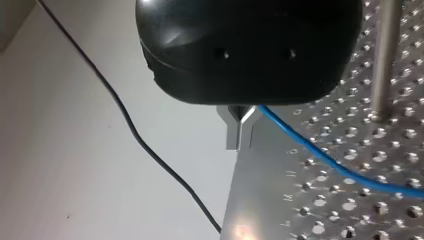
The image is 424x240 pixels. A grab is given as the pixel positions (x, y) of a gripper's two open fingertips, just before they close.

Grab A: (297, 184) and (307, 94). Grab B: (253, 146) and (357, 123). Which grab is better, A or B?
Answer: B

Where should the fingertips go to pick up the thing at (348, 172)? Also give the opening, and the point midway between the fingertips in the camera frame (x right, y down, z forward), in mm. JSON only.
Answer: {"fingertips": [[262, 120], [379, 150]], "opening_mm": 79, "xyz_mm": [68, 3, 206]}

